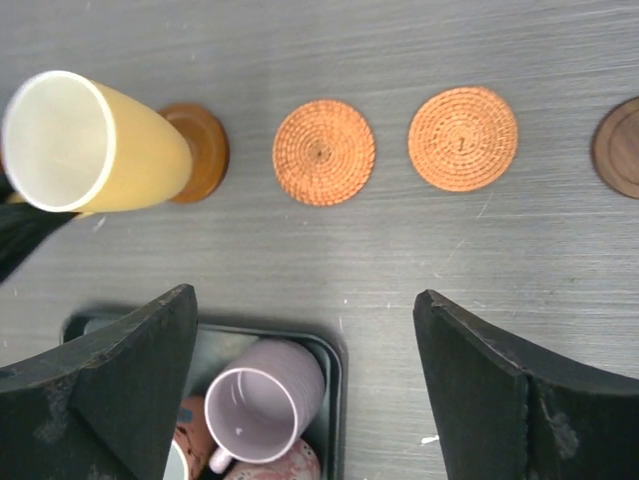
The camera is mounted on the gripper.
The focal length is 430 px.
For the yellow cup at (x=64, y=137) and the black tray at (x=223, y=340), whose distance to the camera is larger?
The black tray.
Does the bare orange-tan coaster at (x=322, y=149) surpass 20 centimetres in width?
No.
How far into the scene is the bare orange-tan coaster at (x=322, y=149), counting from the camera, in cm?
Approximately 44.2 centimetres.
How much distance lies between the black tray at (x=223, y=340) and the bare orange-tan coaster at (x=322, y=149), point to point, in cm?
Approximately 23.8 centimetres.
